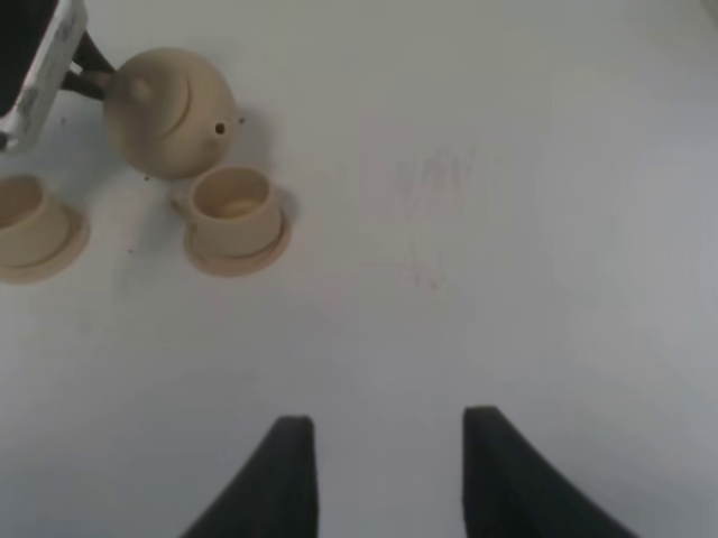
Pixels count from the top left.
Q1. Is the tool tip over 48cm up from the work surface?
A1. No

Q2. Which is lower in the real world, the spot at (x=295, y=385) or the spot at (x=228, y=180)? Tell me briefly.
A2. It's the spot at (x=295, y=385).

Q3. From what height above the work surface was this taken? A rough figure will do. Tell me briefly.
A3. The camera is at 36cm.

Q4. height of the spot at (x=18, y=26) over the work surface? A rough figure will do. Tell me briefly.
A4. It's 19cm up.

